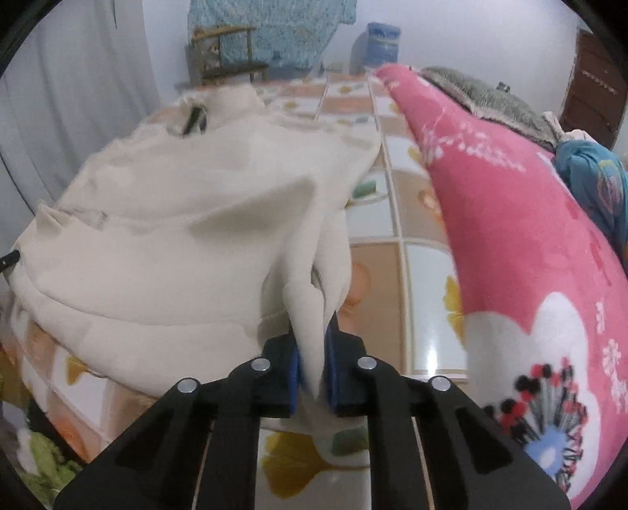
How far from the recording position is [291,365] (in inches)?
3.20

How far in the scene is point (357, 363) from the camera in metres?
0.079

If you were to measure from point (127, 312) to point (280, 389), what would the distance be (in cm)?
13.4

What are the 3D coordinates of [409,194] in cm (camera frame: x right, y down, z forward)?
(8.9, -5.9, 20.3)

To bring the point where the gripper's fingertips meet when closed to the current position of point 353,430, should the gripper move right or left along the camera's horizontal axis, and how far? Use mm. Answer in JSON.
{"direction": "right", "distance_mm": 21}

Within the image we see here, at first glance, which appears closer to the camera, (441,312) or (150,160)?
(441,312)

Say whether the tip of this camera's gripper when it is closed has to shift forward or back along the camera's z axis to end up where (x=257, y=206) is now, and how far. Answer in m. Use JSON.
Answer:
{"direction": "forward", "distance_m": 0.038}

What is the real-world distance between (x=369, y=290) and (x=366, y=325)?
0.024 m

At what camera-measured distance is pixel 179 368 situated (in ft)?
0.367

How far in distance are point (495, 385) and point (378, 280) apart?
109mm

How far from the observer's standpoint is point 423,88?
402 mm

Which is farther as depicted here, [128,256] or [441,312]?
[128,256]

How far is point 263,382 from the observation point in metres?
0.073

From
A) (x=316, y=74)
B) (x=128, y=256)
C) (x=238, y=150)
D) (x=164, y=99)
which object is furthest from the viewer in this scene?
(x=316, y=74)

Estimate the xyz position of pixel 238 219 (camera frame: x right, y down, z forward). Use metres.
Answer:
(-0.053, -0.029, 0.169)

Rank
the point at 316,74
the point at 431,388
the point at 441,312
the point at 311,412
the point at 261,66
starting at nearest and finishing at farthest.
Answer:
1. the point at 431,388
2. the point at 311,412
3. the point at 441,312
4. the point at 261,66
5. the point at 316,74

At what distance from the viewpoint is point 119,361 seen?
0.106 meters

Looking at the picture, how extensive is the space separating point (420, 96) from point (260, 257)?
0.463 m

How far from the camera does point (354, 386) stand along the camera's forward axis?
0.235 ft

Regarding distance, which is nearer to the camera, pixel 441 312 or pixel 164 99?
pixel 441 312

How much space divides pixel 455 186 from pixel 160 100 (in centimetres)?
195.5

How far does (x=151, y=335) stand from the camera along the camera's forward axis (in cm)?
12.3

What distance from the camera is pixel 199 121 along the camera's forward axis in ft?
0.977

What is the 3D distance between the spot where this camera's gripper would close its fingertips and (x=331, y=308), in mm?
22

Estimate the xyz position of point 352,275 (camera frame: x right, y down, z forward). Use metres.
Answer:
(0.028, 0.011, 0.160)

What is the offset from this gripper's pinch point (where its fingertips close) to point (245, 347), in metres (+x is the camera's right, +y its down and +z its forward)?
(-0.037, 0.012, -0.006)

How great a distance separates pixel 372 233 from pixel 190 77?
2.254 metres
